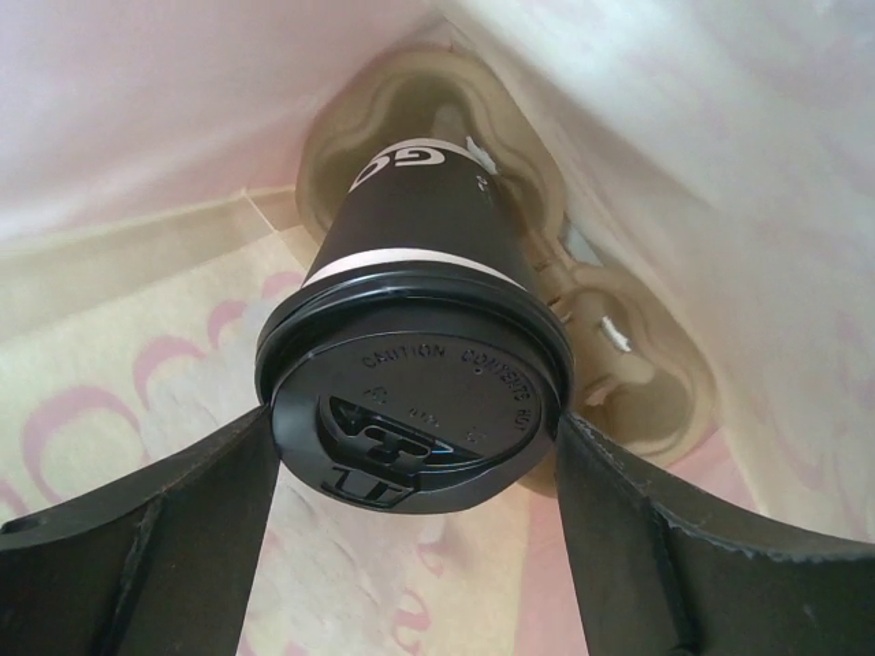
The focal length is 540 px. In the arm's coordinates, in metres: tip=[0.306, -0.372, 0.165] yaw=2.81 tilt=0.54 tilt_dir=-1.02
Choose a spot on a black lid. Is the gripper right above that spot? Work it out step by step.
Black lid: pixel (414, 381)
Spot straight below the gripper: (416, 420)
Gap right in the picture ≈ 0.006 m
Gap up in the picture ≈ 0.022 m
Picture right, in the arm's axes = (cos(yaw), sin(yaw)) = (cos(2.81), sin(2.81)) = (-0.946, 0.326)
Picture up, in the arm's axes = (-sin(yaw), cos(yaw)) = (-0.326, -0.946)
Move = gap right · picture right + gap up · picture up = 0.006 · (-0.946, 0.326) + 0.022 · (-0.326, -0.946) = (-0.013, -0.019) m
New position = tip + move = (0.306, -0.372) + (-0.013, -0.019) = (0.293, -0.391) m
Distance to move = √((-0.013)² + (-0.019)²) = 0.023 m
Lined up (within 0.02 m)? 0.023 ≥ 0.02, so no
